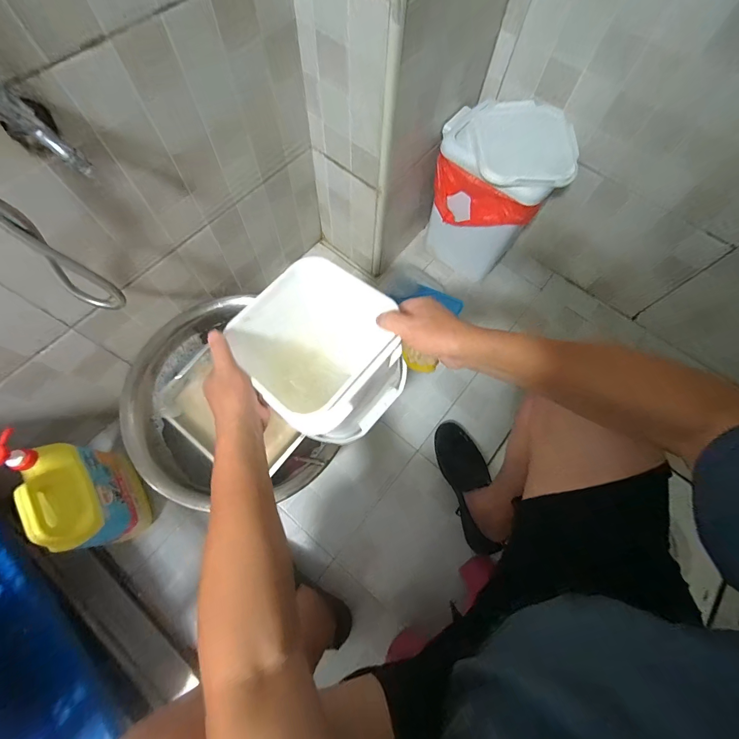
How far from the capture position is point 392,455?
819 millimetres

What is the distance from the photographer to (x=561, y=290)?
1.03 meters

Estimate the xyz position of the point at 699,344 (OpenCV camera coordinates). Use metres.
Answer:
(0.893, -0.068, 0.951)

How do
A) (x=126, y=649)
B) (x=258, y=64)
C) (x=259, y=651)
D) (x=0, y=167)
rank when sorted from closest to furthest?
(x=259, y=651) < (x=0, y=167) < (x=258, y=64) < (x=126, y=649)

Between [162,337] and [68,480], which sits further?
[162,337]

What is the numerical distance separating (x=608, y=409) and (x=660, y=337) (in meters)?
0.85

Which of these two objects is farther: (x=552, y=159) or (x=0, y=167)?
(x=552, y=159)

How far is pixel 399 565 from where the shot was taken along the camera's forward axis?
2.484ft

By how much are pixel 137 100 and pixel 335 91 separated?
0.33 metres

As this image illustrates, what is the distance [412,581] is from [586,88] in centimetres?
106.6

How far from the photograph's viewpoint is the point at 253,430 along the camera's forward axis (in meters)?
0.42

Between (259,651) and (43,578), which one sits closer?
(259,651)

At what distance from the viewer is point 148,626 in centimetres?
69.3

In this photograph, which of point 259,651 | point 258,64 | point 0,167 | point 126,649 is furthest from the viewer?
point 126,649

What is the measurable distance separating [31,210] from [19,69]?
0.499 ft

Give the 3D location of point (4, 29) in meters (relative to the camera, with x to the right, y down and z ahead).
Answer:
(-0.373, -0.347, 0.359)

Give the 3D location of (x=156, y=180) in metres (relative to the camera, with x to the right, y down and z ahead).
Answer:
(-0.348, -0.307, 0.572)

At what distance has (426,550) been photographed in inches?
30.16

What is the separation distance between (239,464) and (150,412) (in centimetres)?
46.9

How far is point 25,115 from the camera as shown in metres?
0.38

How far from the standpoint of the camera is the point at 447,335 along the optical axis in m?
0.41

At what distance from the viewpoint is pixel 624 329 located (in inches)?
39.97

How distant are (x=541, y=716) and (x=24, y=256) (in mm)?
764
